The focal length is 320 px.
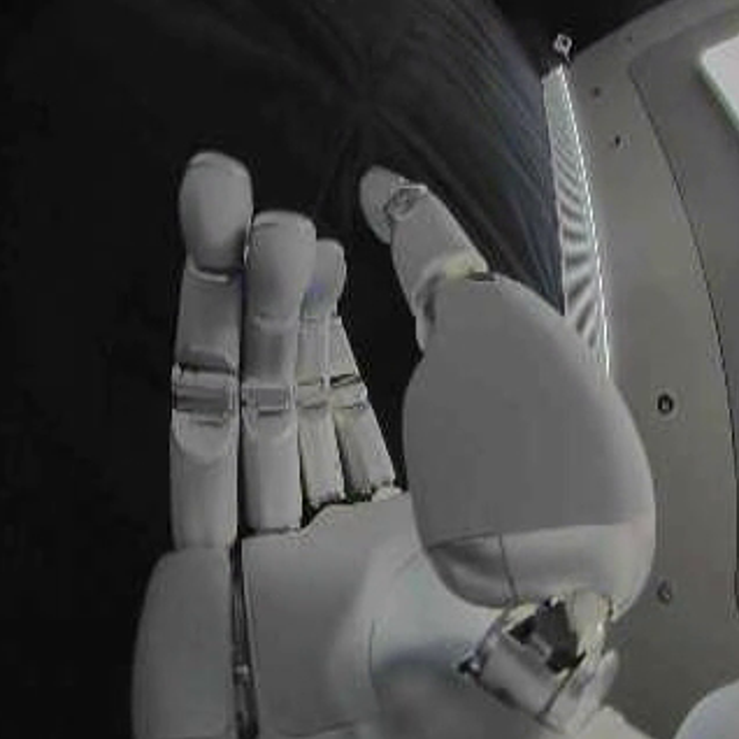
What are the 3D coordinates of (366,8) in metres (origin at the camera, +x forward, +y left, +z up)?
(0.796, 0.038, 1.000)

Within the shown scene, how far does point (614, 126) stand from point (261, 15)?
7.299ft

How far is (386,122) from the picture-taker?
2.741ft

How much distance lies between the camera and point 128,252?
1.448ft

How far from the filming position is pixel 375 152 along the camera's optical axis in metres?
0.802

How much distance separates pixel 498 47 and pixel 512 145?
29.23 inches

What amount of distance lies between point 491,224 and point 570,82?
2033mm

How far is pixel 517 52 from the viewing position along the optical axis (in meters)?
1.728

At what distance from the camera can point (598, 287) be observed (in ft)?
4.777

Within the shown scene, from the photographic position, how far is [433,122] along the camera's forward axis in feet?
3.193

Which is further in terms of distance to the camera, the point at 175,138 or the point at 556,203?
the point at 556,203

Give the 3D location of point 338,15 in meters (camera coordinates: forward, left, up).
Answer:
(0.726, 0.124, 0.880)

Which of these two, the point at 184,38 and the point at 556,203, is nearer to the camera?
the point at 184,38

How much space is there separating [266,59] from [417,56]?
2.206 feet

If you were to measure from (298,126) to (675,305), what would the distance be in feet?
5.641

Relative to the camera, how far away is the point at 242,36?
0.551m

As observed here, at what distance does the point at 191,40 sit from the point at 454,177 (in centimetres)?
90.3

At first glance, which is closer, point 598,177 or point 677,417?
point 677,417

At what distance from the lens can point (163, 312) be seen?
45.3 centimetres

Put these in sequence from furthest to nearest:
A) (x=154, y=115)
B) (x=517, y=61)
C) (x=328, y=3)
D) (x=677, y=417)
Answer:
(x=517, y=61), (x=677, y=417), (x=328, y=3), (x=154, y=115)

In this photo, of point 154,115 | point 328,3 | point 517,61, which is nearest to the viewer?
point 154,115

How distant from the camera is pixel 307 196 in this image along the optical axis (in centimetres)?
67.2

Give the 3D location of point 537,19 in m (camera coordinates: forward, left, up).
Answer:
(1.747, -1.430, 2.402)
